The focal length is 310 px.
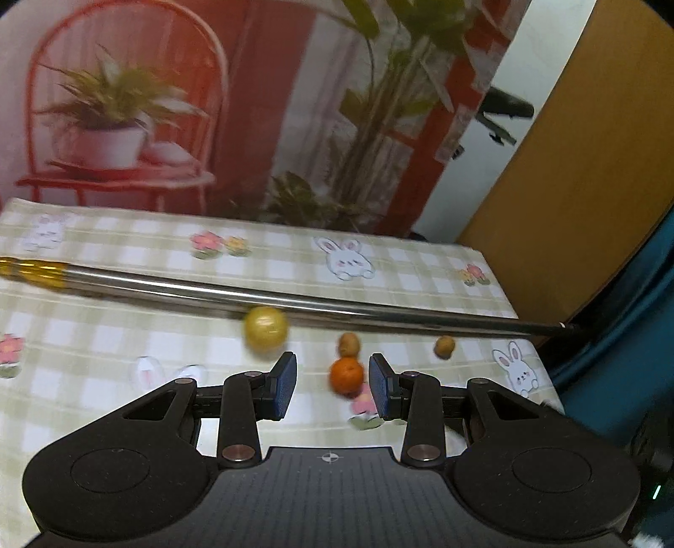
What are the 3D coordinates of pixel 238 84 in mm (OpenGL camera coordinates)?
(-149, 321, -420)

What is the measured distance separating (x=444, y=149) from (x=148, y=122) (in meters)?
0.583

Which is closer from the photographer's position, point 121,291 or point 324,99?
point 121,291

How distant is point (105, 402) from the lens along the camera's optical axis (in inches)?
8.71

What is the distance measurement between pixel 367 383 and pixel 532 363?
0.307 meters

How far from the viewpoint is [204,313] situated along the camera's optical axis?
32.1 centimetres

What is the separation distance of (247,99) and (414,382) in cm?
51.2

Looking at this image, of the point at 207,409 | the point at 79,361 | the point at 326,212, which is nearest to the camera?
the point at 207,409

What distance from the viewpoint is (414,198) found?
698 millimetres

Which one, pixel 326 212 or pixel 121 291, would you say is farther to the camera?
pixel 326 212

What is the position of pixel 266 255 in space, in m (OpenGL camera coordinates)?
(-0.084, 0.038, -0.406)

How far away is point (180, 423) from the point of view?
0.068 m

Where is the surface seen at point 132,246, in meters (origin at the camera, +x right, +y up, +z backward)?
(-0.252, 0.048, -0.343)

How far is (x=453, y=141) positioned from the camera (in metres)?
0.595

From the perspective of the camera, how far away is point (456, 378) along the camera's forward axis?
367mm

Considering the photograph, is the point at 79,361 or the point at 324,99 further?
the point at 324,99

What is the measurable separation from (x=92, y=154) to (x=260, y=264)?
0.403m

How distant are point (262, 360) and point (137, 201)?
44.7 centimetres

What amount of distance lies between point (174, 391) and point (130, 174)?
564 mm

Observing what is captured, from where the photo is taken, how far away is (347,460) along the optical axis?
59mm

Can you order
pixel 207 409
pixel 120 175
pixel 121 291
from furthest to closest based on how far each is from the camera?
pixel 120 175, pixel 121 291, pixel 207 409

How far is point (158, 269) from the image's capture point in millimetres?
336

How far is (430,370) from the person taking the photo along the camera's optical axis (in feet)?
1.191
